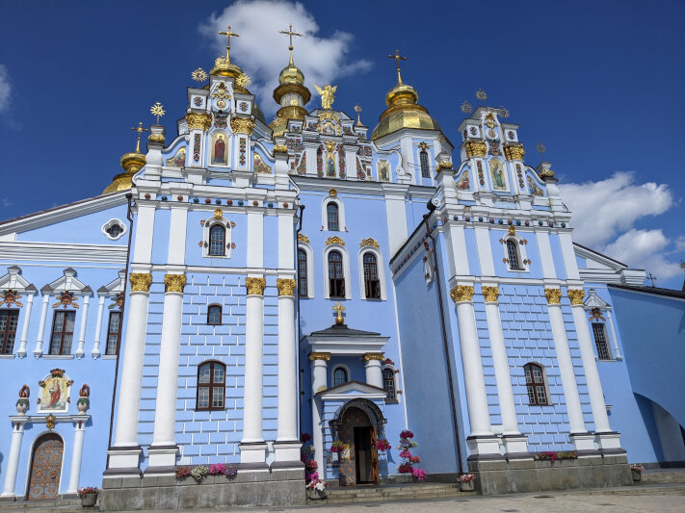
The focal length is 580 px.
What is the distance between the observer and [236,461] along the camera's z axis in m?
15.8

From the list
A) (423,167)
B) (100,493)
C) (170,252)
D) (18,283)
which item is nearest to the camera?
(100,493)

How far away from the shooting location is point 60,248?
21.6 m

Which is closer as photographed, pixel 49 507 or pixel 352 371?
pixel 49 507

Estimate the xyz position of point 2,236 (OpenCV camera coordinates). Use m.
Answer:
(-12.44, -0.74, 21.31)

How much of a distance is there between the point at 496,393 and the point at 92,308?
14.5m

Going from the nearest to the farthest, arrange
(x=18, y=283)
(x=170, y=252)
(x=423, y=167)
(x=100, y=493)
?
(x=100, y=493) < (x=170, y=252) < (x=18, y=283) < (x=423, y=167)

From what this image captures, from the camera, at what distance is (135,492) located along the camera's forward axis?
48.9ft

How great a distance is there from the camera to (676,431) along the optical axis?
22.1 m

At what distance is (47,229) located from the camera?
22.0 m

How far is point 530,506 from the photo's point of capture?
1262 cm

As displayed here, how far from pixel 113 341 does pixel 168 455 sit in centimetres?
720

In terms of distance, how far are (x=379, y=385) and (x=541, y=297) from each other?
644cm

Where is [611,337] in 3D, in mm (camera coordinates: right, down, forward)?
(10723, 3229, 23250)

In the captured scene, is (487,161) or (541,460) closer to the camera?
(541,460)

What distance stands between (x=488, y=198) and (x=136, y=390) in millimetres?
13342

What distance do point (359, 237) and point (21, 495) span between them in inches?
592

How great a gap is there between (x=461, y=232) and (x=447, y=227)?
1.69 feet

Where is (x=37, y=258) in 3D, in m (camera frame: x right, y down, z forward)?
(-11.19, 0.07, 21.36)

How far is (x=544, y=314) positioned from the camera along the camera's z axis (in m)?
19.8

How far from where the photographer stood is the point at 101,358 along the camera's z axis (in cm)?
2073

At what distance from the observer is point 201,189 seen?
1872 cm

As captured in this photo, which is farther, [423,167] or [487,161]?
[423,167]
